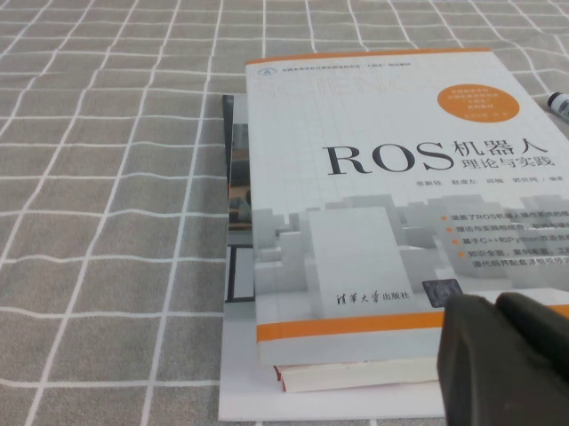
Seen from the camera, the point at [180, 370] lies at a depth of 248 mm.
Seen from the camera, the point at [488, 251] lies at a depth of 225 mm.
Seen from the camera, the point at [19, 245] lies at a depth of 314 mm.
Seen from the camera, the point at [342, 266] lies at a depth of 219 mm.
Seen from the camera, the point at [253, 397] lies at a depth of 231 mm.
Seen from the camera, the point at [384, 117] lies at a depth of 305 mm.
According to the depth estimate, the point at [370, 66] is 353 mm from the camera.
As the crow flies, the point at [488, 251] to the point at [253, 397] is 116 mm.
